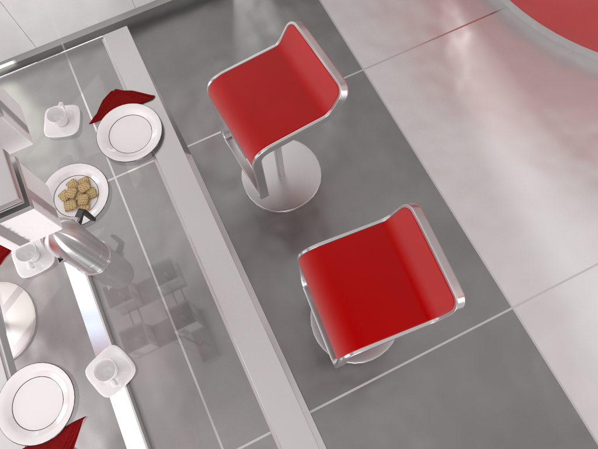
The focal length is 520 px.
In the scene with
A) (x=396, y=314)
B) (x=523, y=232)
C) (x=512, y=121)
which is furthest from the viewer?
(x=512, y=121)

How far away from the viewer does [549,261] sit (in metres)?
2.53

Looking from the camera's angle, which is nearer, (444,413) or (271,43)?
(444,413)

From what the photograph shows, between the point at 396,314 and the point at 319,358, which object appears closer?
the point at 396,314

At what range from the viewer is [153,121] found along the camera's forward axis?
66.8 inches

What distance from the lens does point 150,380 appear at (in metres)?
1.44

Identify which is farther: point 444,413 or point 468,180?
point 468,180

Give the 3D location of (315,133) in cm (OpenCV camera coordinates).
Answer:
(9, -49, 280)

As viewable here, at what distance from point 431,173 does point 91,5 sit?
207cm

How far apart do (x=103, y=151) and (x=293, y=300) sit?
1198 mm

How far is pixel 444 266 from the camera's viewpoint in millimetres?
1669

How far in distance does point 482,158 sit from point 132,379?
81.4 inches

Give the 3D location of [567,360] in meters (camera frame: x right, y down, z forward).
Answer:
(1.23, 0.62, 2.37)

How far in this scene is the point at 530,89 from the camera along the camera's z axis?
112 inches

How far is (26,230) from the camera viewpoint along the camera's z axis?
3.04 ft

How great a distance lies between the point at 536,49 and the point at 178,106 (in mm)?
2040

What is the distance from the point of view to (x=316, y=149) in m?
2.77

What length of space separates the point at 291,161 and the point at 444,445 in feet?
5.06

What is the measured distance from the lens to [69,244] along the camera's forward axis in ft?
4.38

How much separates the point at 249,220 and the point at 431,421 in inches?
50.4

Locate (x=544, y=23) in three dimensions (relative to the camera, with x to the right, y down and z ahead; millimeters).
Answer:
(1352, -1108, 2851)

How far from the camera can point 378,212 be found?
2641 mm

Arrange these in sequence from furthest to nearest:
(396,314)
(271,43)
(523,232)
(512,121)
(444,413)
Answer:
(271,43), (512,121), (523,232), (444,413), (396,314)
